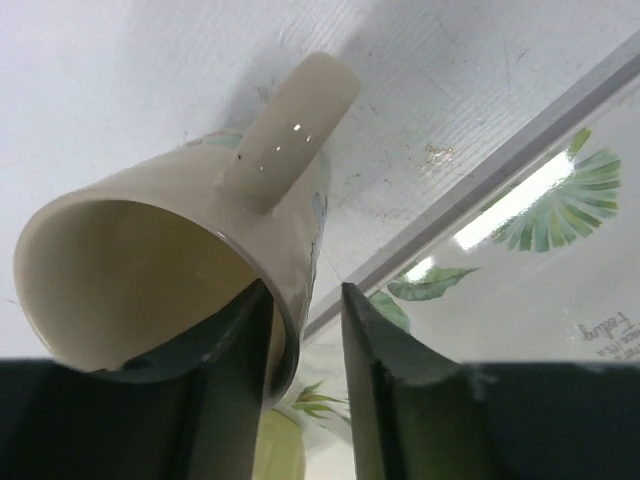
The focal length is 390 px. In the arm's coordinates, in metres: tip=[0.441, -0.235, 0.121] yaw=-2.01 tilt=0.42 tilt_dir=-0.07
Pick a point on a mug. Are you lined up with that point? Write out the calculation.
Mug: pixel (136, 255)
Going straight down, the gripper lands at: (304, 289)
Offset right in the picture ~ -0.075 m
Offset up in the picture ~ 0.004 m
Picture right, in the arm's axes = (cos(yaw), sin(yaw)) = (cos(-2.01), sin(-2.01)) = (-0.425, -0.905)
Picture up, in the arm's axes = (-sin(yaw), cos(yaw)) = (0.905, -0.425)
Move = offset right * picture right + offset up * picture up = -0.075 * (-0.425, -0.905) + 0.004 * (0.905, -0.425) = (0.035, 0.066) m
Target = tip + move = (0.441, -0.235) + (0.035, 0.066) = (0.476, -0.169) m
Distance to move = sqrt(0.035**2 + 0.066**2) = 0.075 m
Lined up (within 0.02 m)? 0.075 >= 0.02, so no
